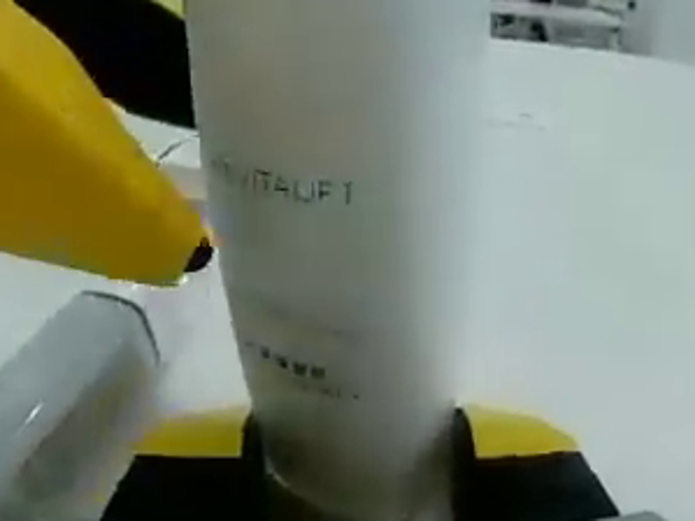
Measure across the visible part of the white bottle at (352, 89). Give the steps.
Real size ≈ 4.1 cm
Opposite edges: (194, 89), (479, 89)
Size in the image = 479 - 194 = 285 px
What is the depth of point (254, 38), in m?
0.06
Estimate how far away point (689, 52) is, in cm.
206.2
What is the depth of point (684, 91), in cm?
53.0
